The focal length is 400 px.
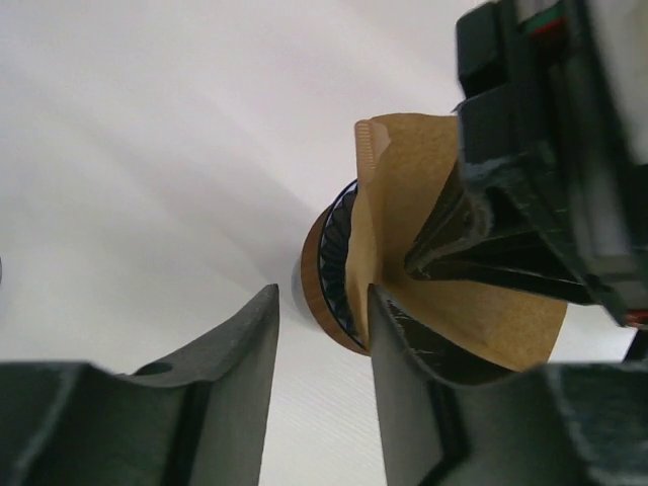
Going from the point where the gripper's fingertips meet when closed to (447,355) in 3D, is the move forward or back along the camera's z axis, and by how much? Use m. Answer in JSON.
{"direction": "back", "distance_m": 0.068}

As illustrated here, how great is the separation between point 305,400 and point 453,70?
366mm

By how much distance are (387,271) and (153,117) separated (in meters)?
0.277

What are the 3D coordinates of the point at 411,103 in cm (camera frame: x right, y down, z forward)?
(8.7, -14.7, 40.6)

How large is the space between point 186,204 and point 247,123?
95 millimetres

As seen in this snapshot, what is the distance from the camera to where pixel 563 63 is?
0.078m

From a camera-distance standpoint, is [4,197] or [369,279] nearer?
[369,279]

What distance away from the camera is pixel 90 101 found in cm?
35.0

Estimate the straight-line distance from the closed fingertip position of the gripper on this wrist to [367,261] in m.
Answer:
0.031

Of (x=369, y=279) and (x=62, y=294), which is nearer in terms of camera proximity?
(x=369, y=279)

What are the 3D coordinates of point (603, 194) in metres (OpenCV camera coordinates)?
(0.049, -0.009, 0.069)

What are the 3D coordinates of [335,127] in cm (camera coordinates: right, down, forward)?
(0.8, -11.7, 38.8)

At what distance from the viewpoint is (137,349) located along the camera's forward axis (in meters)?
0.328

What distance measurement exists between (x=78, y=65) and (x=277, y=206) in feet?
0.718

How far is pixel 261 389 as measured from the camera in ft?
0.347

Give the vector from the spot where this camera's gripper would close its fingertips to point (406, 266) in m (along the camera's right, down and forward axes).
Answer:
(0.039, -0.008, 0.035)

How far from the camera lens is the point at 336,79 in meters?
0.395

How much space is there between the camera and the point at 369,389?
356 mm

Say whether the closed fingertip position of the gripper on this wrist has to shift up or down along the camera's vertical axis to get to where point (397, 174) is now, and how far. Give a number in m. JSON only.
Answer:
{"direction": "up", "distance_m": 0.049}

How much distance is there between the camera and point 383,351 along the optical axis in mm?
103

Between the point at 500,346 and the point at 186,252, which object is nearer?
the point at 500,346

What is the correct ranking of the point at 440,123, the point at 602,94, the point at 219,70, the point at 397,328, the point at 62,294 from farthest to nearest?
the point at 219,70 > the point at 62,294 > the point at 440,123 > the point at 397,328 > the point at 602,94

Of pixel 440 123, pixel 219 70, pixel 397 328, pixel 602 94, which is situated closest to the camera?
pixel 602 94

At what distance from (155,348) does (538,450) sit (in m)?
0.344

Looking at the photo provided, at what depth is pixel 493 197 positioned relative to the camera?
0.315 ft

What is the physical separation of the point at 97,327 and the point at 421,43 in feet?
1.369

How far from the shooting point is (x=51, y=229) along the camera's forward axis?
0.330m
